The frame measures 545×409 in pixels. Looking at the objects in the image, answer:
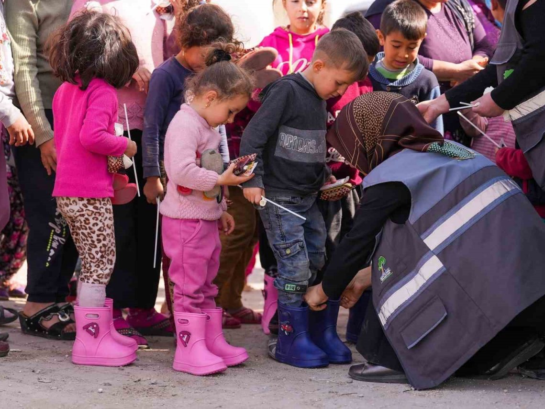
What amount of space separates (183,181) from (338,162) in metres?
0.92

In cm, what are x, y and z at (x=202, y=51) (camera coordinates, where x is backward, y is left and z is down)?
(-365, 33, -71)

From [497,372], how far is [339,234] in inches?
42.0

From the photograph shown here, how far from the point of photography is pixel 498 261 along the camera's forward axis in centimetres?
293

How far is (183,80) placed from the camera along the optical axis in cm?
375

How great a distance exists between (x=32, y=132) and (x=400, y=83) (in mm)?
1820

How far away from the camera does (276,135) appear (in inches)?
137

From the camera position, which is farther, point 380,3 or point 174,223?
point 380,3

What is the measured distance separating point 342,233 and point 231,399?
129 centimetres

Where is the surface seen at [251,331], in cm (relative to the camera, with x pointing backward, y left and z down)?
(-432, 11, 70)

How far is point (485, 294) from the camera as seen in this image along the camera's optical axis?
9.59 feet

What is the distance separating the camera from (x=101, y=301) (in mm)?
3446

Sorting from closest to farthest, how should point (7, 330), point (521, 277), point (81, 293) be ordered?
point (521, 277)
point (81, 293)
point (7, 330)

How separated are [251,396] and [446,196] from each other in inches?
41.9

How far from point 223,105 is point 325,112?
515mm

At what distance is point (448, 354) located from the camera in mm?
2970

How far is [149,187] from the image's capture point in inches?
148

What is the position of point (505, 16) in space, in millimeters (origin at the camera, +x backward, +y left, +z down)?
(-3406, -1009, -813)

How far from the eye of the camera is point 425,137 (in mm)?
3210

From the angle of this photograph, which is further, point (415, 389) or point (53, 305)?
point (53, 305)

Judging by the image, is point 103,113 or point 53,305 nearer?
point 103,113

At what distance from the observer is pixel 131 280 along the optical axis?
3.95 m

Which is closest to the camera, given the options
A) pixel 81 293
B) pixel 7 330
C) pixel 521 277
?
pixel 521 277
